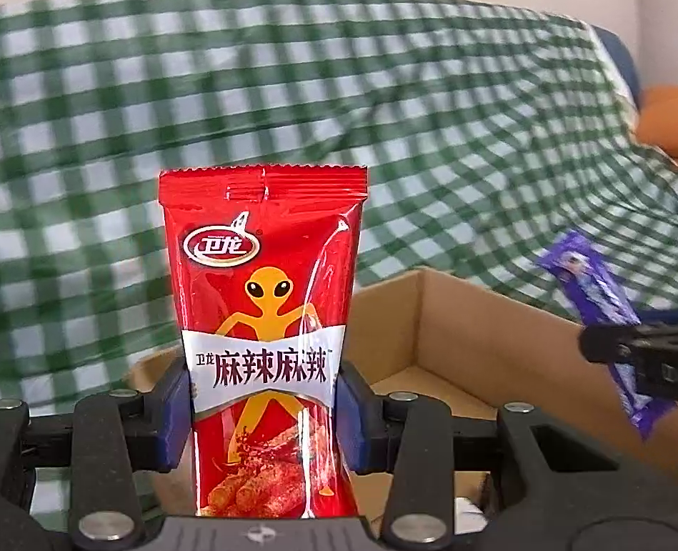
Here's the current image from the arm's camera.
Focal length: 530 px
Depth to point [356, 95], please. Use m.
0.719 m.
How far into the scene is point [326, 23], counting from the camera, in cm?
70.4 cm.
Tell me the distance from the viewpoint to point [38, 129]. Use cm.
49.3 cm.
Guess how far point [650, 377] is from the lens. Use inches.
6.7 in.
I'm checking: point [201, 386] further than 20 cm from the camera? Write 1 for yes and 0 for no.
0
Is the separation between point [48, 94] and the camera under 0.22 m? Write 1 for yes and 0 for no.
0
